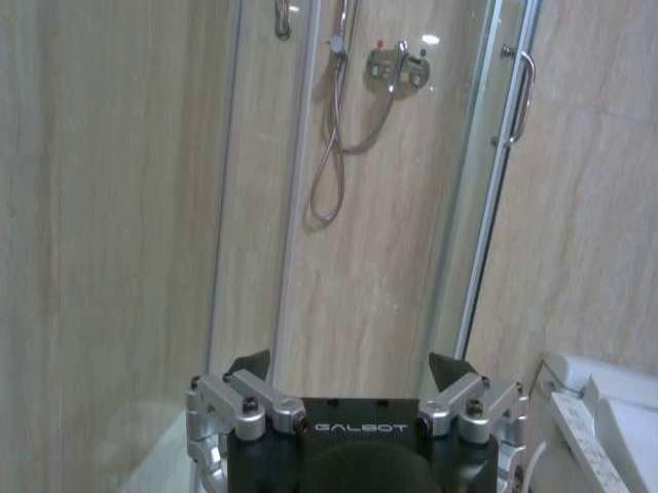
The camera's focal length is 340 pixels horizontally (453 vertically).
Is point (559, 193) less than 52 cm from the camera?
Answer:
no
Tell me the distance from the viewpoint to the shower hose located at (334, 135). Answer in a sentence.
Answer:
From the viewpoint of this photo, the shower hose located at (334, 135) is 120.1 cm away.
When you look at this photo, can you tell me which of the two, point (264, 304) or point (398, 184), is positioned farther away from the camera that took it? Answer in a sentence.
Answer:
Of point (264, 304) and point (398, 184), the one sitting further away is point (398, 184).
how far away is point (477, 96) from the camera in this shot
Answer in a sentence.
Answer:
The z-distance from the camera to point (477, 96) is 112.6 cm.
